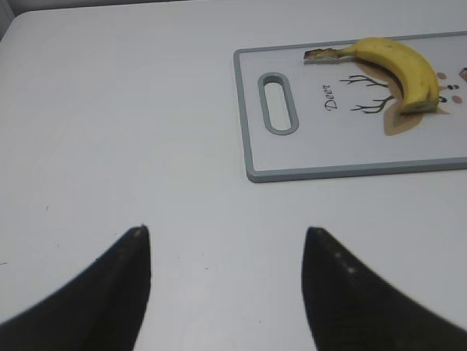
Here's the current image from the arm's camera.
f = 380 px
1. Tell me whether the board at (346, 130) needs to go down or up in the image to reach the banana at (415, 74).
up
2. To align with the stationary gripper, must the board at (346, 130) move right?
no
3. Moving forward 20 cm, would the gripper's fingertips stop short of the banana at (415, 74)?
yes
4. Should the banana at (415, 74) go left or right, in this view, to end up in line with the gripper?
left
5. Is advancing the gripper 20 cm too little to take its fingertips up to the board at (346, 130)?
yes
